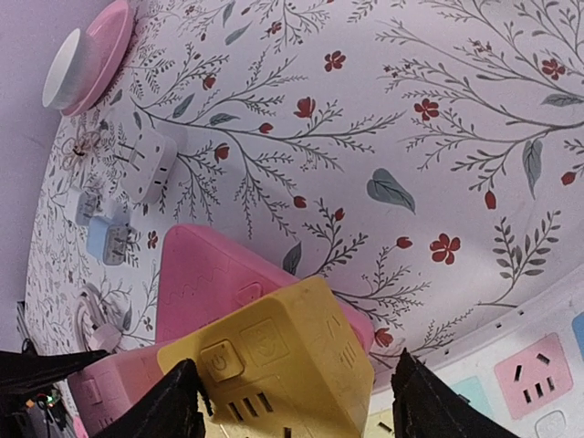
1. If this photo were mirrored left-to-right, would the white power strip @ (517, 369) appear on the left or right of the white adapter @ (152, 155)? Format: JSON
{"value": "left"}
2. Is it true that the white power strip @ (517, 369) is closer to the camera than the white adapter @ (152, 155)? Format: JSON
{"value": "yes"}
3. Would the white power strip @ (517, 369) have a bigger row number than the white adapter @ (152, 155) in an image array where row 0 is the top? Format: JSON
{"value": "yes"}
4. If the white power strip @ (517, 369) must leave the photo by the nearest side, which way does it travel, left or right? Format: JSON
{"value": "right"}
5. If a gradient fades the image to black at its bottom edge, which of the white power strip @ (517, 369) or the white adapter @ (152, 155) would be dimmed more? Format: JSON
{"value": "the white power strip"}
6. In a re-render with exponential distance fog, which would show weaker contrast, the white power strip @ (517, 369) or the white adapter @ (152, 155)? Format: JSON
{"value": "the white adapter"}
